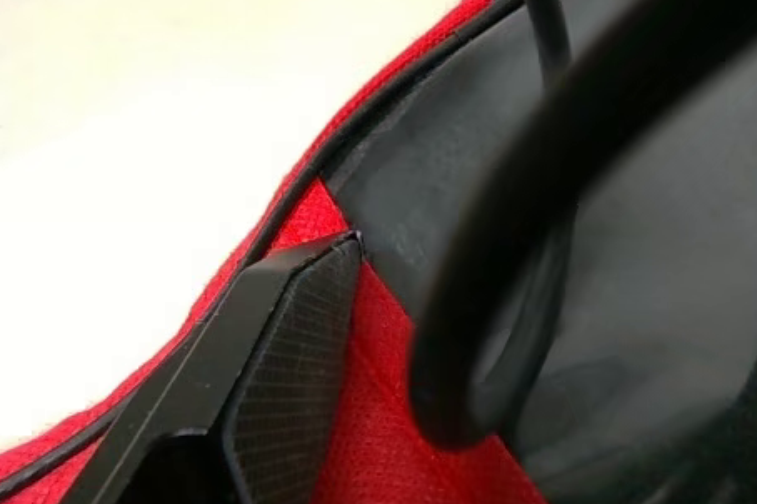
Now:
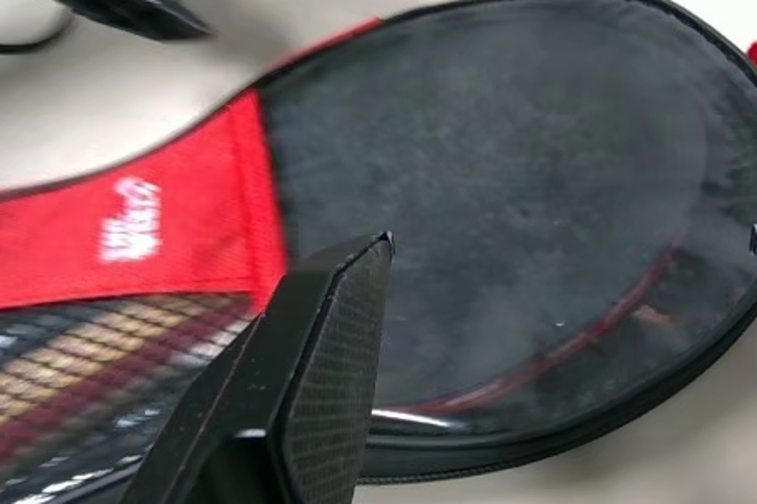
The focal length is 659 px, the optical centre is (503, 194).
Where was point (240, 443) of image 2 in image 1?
on the gripper
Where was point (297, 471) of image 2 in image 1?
on the gripper
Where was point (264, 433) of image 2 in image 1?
on the gripper
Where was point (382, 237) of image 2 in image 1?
on the gripper
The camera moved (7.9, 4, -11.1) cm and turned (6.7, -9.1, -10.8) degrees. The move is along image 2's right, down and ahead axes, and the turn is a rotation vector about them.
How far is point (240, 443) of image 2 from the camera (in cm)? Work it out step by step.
In image 1: it moves with the camera, so can't triangulate
Estimated depth ≈ 5.8 cm
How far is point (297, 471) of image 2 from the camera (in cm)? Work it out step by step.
In image 1: it moves with the camera, so can't triangulate
Estimated depth ≈ 6.2 cm
